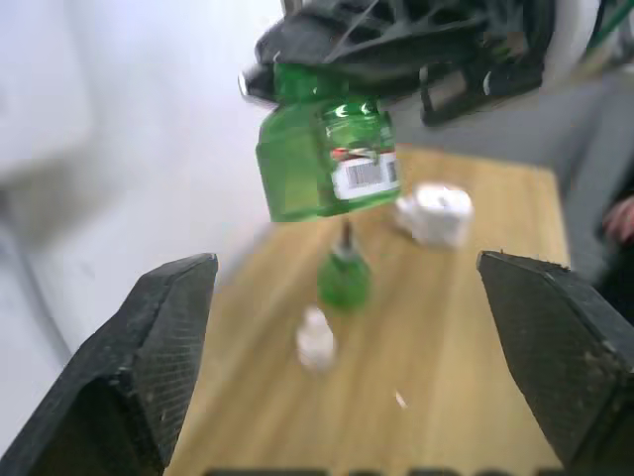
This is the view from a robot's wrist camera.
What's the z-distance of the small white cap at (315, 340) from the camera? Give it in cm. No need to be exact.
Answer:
Roughly 29 centimeters from the viewpoint.
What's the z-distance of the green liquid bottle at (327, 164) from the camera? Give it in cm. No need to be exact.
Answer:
Roughly 10 centimeters from the viewpoint.
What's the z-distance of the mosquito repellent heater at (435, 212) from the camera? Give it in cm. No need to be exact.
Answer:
Roughly 38 centimeters from the viewpoint.
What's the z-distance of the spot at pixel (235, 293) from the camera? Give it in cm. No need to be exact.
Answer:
Roughly 34 centimeters from the viewpoint.
